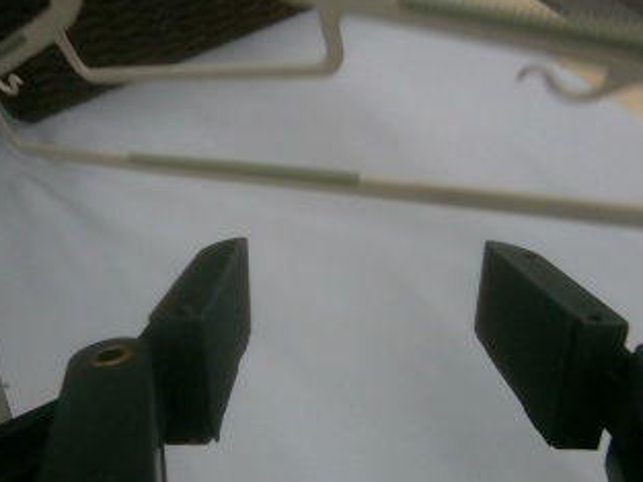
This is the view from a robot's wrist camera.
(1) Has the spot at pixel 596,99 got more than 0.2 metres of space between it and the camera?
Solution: yes
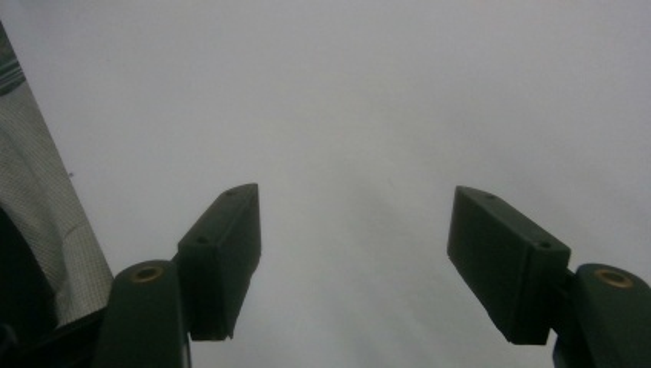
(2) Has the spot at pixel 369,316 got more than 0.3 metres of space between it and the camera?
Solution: no
